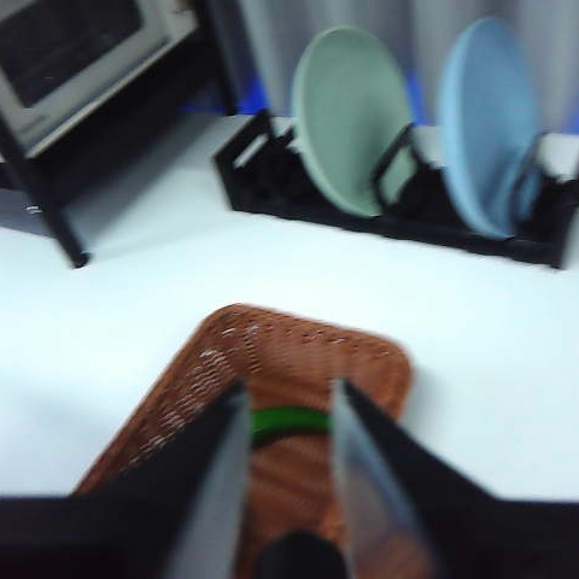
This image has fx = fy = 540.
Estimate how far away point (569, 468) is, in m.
0.40
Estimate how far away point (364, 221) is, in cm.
61.8
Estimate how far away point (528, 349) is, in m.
0.47
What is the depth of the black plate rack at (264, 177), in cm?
62.6
